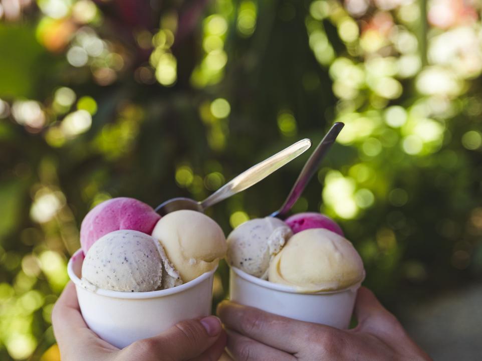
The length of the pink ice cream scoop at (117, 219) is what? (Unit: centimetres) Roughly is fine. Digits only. 5
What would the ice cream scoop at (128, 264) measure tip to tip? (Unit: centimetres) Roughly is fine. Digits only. 6
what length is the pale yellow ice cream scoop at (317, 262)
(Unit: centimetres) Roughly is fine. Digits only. 6
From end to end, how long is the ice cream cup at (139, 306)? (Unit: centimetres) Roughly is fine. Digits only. 8
